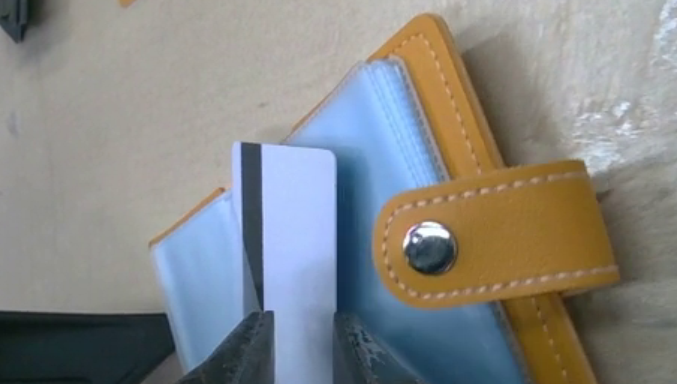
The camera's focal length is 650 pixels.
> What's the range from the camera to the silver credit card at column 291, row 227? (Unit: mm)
147 mm.
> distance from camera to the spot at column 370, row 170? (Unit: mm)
146 mm.
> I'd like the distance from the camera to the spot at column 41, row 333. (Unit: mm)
212 mm.
